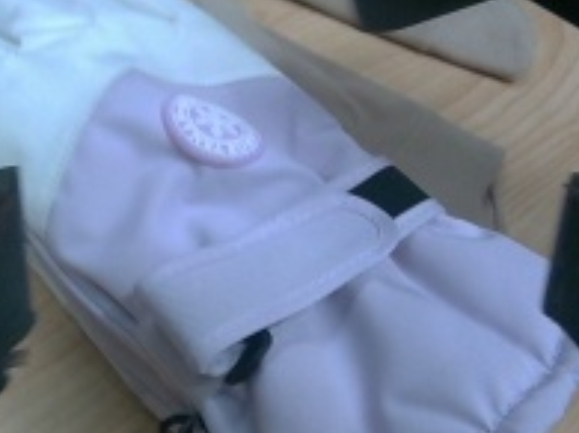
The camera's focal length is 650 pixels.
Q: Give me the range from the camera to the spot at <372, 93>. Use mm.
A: 332 millimetres
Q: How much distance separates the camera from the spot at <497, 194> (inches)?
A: 12.0 inches
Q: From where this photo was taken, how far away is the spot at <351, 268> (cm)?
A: 16.0 centimetres
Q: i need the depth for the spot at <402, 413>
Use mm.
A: 143 millimetres
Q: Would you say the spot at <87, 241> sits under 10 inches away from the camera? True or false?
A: true
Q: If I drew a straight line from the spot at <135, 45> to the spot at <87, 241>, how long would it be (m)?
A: 0.071 metres
